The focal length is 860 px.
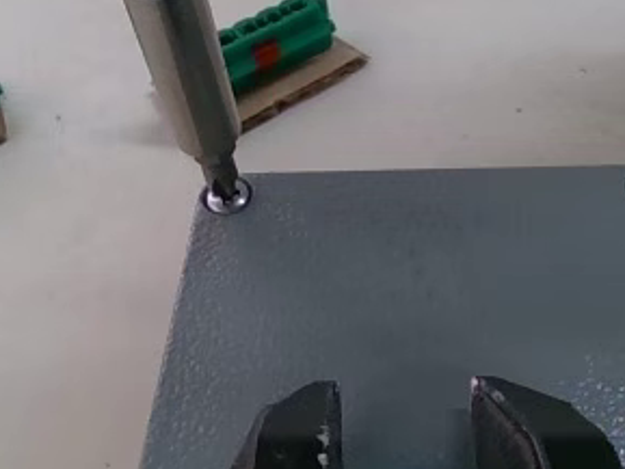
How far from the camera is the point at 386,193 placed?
0.419 feet

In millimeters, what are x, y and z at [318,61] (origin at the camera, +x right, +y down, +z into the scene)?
(2, -45, 231)

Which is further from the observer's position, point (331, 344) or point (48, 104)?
point (48, 104)

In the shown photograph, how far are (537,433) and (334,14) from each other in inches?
7.53

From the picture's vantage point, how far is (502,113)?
0.711 ft

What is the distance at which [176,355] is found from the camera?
0.11 metres

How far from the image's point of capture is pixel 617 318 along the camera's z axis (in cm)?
11.1

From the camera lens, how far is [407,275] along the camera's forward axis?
118 mm

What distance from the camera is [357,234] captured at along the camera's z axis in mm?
124

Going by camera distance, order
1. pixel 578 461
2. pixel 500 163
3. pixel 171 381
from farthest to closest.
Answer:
pixel 500 163 → pixel 171 381 → pixel 578 461

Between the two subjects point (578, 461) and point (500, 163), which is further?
point (500, 163)

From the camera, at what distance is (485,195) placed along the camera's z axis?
126 mm

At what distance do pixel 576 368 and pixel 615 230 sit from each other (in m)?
0.02

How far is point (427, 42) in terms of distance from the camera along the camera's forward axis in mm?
237

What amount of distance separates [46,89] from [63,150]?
0.03 metres

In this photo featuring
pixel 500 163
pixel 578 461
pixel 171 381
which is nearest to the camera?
pixel 578 461

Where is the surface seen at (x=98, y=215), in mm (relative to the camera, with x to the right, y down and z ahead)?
(-52, -4, 213)

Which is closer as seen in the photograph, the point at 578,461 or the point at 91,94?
the point at 578,461

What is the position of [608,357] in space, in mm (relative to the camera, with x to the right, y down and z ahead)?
(38, 16, 107)

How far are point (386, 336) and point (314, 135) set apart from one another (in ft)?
0.38

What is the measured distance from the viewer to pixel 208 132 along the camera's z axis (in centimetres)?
12.1
